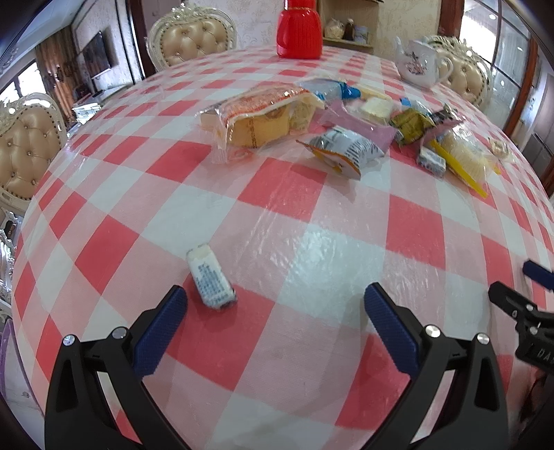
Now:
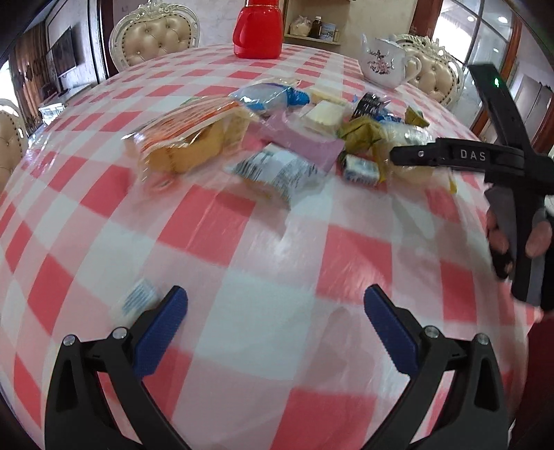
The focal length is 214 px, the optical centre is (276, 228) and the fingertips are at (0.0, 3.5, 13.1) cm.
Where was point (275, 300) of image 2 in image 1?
[353, 252]
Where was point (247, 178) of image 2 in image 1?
[322, 150]
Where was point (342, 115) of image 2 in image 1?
[391, 109]
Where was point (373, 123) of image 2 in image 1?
[422, 114]
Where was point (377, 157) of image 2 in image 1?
[428, 143]
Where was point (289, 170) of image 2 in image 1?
[357, 146]
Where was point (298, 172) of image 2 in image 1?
[364, 148]
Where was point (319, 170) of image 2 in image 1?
[379, 149]
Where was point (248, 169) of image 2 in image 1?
[321, 143]
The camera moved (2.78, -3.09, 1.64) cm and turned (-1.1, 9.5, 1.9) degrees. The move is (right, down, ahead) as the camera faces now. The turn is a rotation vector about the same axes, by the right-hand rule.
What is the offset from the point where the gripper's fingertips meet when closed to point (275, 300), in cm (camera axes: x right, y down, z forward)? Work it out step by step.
In image 1: (353, 252)
Lens distortion: small
With the camera's turn undone = (353, 252) rotated by (1.1, -9.5, -1.9) degrees = (315, 245)
Parallax in y = 245 - 300 = -55 px
Pixels from centre = 245 - 228 = 17 px
Depth = (focal length * move down - pixels from centre * move ahead) / parallax = (214 * (-3.09) - 17 * 1.64) / (-55) = (-661.26 - 27.88) / (-55) = -689.14 / (-55) = 12.5 cm
Right of the camera ~ 0.0 cm
Down from the camera ~ 4.4 cm
From the fingertips = (right, down, depth) - fingertips = (0.0, 4.4, 12.5) - (0.0, 3.5, 13.1) = (0.0, 0.9, -0.6) cm
Would the fingertips close on that exact spot? yes
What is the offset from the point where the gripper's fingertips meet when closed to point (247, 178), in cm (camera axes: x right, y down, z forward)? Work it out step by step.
In image 1: (322, 150)
Lens distortion: too large to triangulate
Depth by eye ~ 14.8 cm
Right of the camera = (x - centre x) * depth / focal length = (247 - 276) * 14.8 / 214 = -2.0 cm
Down from the camera = (y - centre y) * depth / focal length = (178 - 228) * 14.8 / 214 = -3.5 cm
From the fingertips = (right, down, depth) - fingertips = (-2.0, -3.5, 14.8) - (0.0, 3.5, 13.1) = (-2.0, -7.0, 1.7) cm
Would the fingertips close on that exact spot? no
